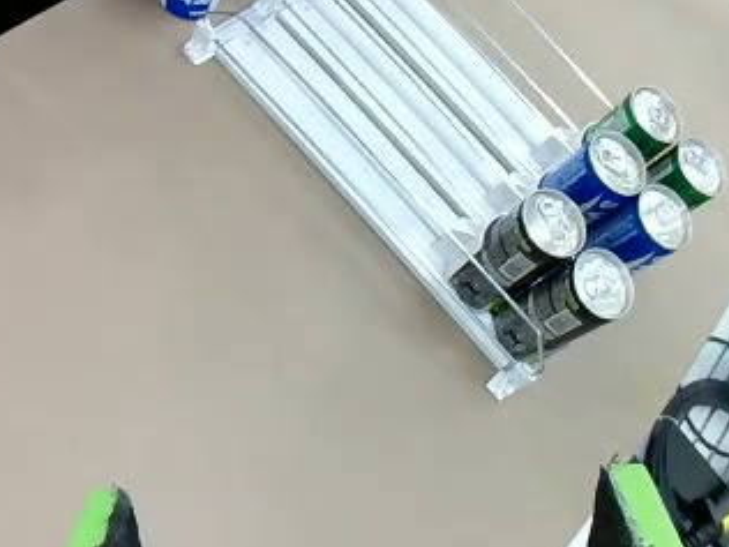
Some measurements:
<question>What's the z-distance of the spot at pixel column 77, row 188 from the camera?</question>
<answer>I'd estimate 57.8cm.</answer>
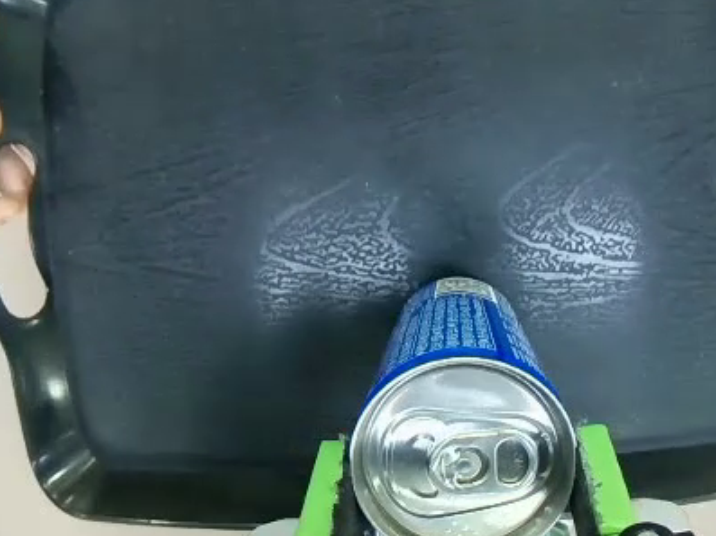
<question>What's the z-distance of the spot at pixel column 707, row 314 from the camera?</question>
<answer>I'd estimate 27.4cm.</answer>
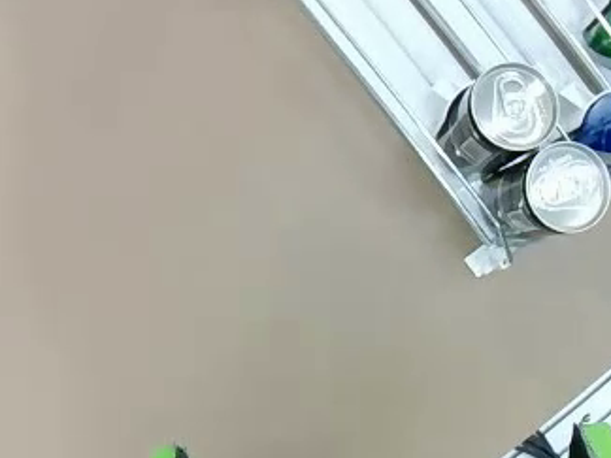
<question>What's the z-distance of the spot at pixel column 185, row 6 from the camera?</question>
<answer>I'd estimate 52.6cm.</answer>
